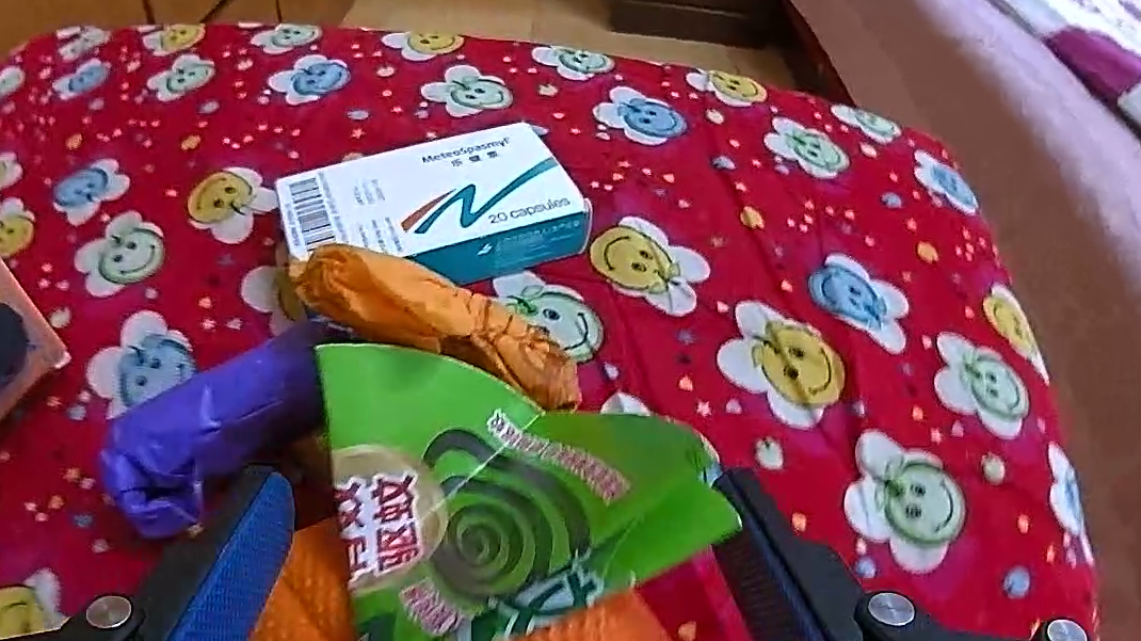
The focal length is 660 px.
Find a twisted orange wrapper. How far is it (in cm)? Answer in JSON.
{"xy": [437, 311], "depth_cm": 13.0}
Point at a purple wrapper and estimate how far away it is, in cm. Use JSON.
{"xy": [206, 425], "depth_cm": 13.2}
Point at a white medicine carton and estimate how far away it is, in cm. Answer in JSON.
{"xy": [437, 210], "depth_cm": 19.0}
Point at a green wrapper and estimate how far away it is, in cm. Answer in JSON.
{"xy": [510, 511], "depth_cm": 10.7}
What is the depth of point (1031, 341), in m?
0.186
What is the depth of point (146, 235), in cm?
20.8
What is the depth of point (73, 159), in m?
0.243
